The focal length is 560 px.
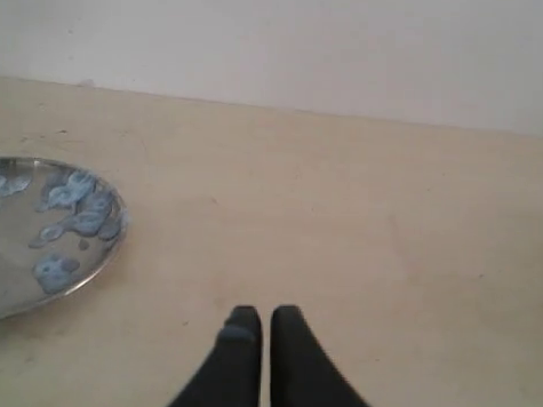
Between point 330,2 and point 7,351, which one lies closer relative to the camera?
point 7,351

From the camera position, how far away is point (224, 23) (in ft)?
2.077

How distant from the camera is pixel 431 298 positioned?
42.3 cm

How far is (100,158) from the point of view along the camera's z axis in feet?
1.825

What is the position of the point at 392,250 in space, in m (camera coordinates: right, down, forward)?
(0.101, 0.040, 0.470)

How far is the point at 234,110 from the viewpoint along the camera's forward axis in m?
0.681

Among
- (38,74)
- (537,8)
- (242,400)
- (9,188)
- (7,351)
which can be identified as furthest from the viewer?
(38,74)

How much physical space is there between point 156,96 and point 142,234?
0.940 feet

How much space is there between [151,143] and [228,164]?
0.087m

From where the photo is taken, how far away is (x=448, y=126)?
690mm

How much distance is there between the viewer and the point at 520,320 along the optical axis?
0.412 metres

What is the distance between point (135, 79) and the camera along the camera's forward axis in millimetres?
684

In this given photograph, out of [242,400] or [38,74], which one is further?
[38,74]

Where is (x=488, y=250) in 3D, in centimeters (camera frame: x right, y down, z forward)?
(18.5, 4.0, 48.2)

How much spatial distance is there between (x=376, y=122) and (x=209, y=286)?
36.1 cm

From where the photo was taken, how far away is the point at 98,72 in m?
0.682

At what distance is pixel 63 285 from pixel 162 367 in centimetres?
10.0

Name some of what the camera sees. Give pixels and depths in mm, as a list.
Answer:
- steel plate (8, 236): 440 mm
